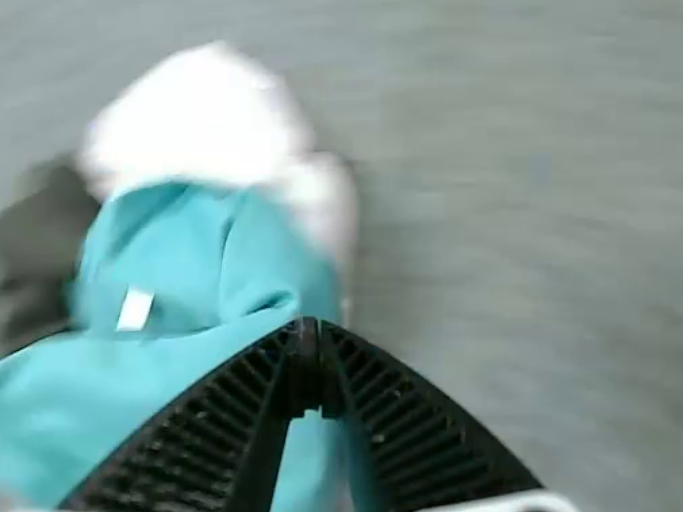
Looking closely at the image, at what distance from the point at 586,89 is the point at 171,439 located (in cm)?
37.0

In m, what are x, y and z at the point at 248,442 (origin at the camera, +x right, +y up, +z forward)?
(-0.014, -0.028, 0.094)

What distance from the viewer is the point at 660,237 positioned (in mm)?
350

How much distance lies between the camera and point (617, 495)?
1.030 ft

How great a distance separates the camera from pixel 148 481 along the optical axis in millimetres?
86

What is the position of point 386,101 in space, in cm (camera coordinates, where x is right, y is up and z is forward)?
(3.0, 10.3, 40.8)

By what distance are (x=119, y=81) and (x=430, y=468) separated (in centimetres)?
43.8

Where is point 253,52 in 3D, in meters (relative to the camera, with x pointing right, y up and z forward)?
(-0.064, 0.149, 0.444)

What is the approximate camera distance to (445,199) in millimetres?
379

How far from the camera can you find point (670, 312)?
336 mm

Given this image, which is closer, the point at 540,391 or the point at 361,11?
the point at 540,391

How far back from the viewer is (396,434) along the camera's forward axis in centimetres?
9.5

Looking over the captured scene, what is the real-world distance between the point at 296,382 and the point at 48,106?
422mm

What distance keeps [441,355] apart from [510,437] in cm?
5.4

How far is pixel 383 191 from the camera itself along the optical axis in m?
0.387

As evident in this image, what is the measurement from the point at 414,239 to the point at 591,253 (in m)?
0.101

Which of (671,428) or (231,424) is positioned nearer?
(231,424)

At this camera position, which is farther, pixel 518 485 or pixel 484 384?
pixel 484 384

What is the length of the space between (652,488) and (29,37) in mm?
528

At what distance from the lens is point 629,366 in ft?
1.087

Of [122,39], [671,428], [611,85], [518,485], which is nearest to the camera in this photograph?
[518,485]

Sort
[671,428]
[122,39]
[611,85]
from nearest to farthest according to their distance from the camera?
[671,428] < [611,85] < [122,39]

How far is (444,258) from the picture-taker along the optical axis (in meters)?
0.366
